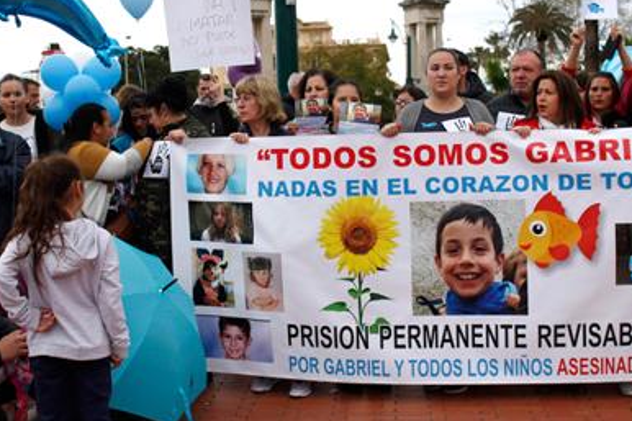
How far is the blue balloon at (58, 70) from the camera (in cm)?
620.7
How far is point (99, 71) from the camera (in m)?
6.48
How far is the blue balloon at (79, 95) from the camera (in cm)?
587.1
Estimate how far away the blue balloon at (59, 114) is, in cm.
604.3
